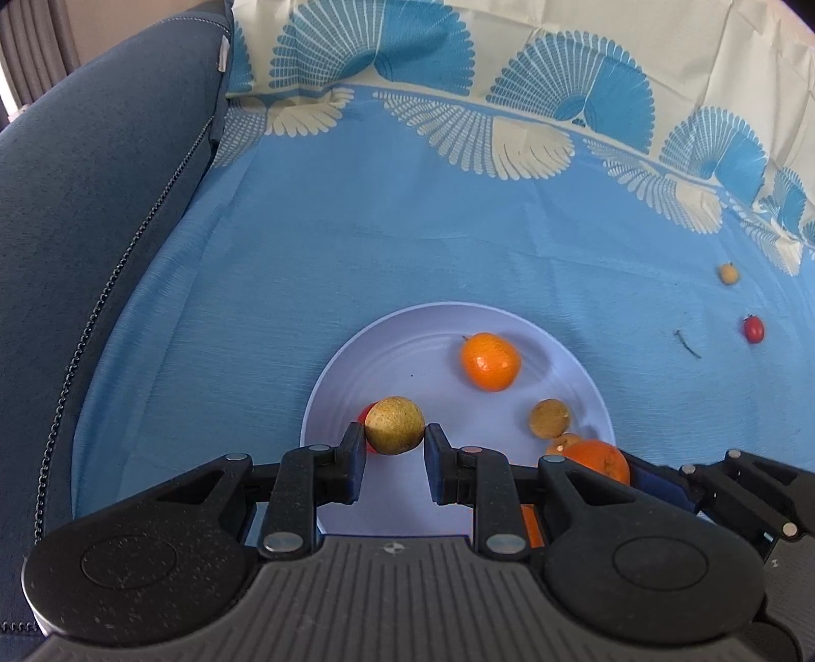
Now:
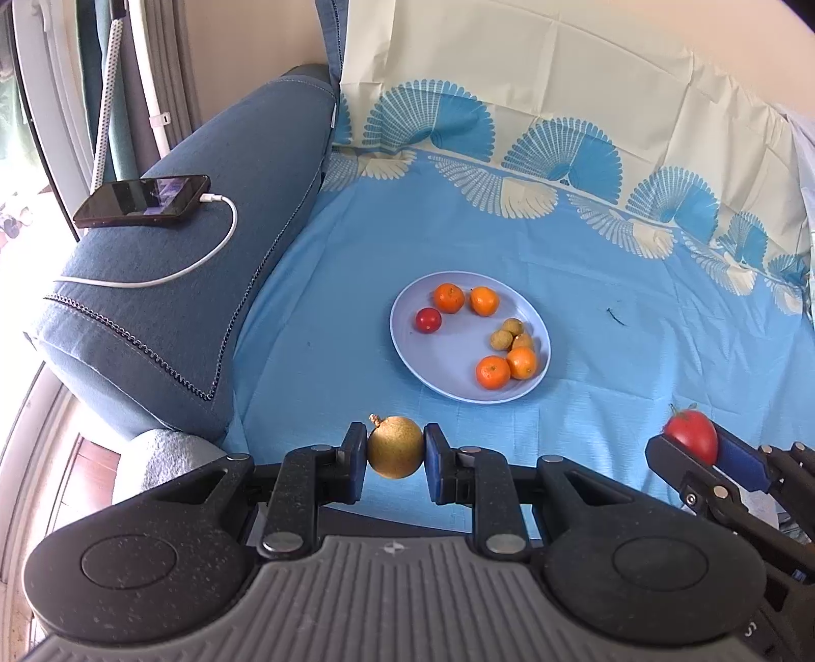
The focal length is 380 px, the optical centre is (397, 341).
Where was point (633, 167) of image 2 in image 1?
[668, 104]
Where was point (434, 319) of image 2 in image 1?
hidden
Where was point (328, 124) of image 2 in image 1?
[214, 68]
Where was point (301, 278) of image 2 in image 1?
[155, 344]
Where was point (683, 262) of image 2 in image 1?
[736, 236]
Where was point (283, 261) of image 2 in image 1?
[123, 318]
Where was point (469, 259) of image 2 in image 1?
[451, 264]
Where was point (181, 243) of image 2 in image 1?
out of view
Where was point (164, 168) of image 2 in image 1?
out of view
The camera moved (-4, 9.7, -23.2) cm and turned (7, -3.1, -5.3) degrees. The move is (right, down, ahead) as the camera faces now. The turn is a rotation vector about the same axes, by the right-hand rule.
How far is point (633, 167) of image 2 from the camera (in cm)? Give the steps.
Match in image 1: (668, 104)
Lens distortion: too large to triangulate
Estimated depth ~ 61.9 cm
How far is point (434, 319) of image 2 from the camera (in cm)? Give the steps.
Match in image 1: hidden, so can't triangulate
Estimated depth ~ 43.1 cm
